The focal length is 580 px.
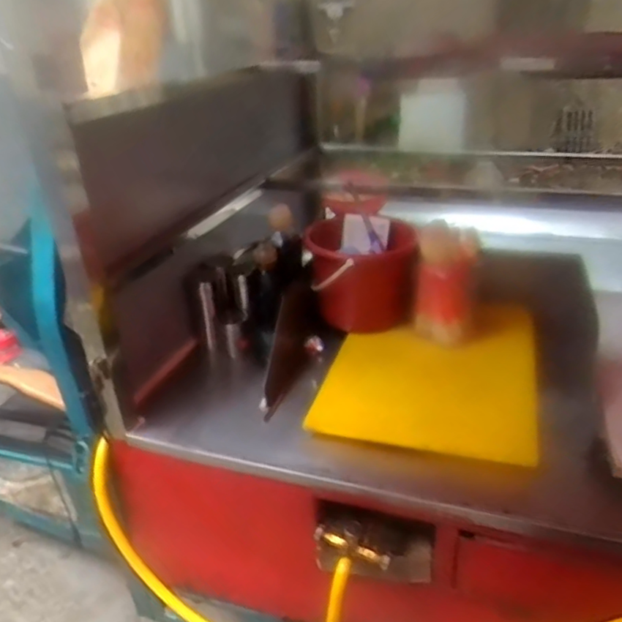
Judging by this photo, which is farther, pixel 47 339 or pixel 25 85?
pixel 47 339

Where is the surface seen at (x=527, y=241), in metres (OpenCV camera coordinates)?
(0.748, -0.238, 2.007)

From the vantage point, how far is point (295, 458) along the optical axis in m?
0.861

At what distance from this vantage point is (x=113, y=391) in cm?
91.5

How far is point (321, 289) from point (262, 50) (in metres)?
0.775

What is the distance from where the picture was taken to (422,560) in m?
0.850

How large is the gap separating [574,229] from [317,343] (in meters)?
1.096

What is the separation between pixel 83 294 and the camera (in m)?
0.848

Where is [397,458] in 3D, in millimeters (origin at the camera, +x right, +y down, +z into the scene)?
(126, 214, 845)

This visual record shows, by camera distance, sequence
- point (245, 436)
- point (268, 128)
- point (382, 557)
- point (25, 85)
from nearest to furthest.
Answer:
point (25, 85) < point (382, 557) < point (245, 436) < point (268, 128)

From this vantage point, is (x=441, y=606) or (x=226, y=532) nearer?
(x=441, y=606)

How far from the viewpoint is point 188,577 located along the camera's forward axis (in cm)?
101.2

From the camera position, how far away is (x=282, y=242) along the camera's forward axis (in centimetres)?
106.0

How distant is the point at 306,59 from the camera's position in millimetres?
1518

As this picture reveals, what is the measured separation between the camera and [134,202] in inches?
51.60

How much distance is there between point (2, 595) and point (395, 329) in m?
1.367

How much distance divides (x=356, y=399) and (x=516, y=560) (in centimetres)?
37.4

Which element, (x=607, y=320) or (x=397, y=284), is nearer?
(x=397, y=284)

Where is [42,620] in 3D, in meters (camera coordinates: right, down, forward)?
(-0.712, 0.823, 1.545)

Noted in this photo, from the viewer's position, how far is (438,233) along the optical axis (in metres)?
1.037

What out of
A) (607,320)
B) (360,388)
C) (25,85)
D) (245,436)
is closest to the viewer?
(25,85)

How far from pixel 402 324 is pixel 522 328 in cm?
22.1
